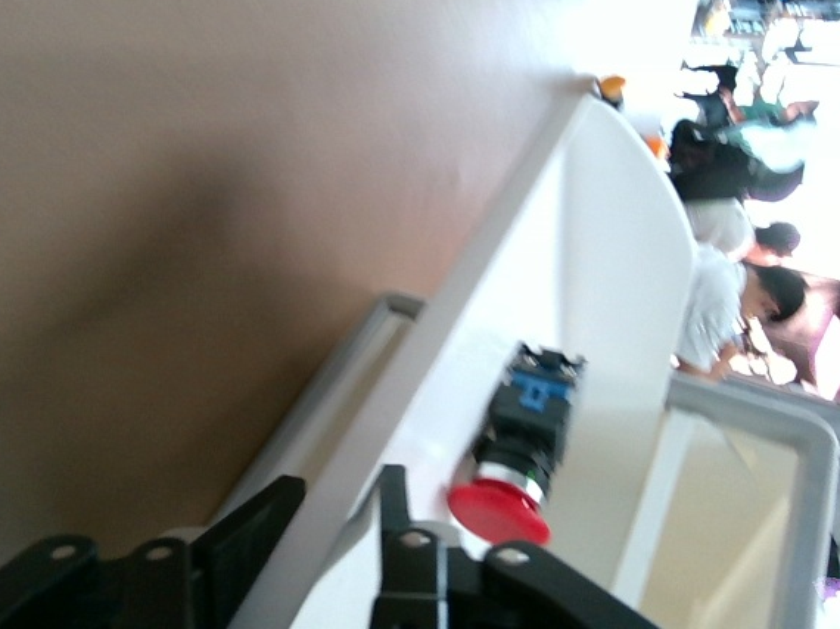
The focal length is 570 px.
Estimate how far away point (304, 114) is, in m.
0.313
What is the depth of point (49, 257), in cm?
21.6
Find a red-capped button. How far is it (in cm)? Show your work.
Position in the image: (495, 510)
Edges: (451, 511), (537, 511)
Apparent size = 537 − 451 = 86 px
Real size ≈ 3.2 cm
Distance = focal length × real size ÷ apparent size = 570 × 3.2 ÷ 86 = 21.2 cm
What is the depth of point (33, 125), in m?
0.199
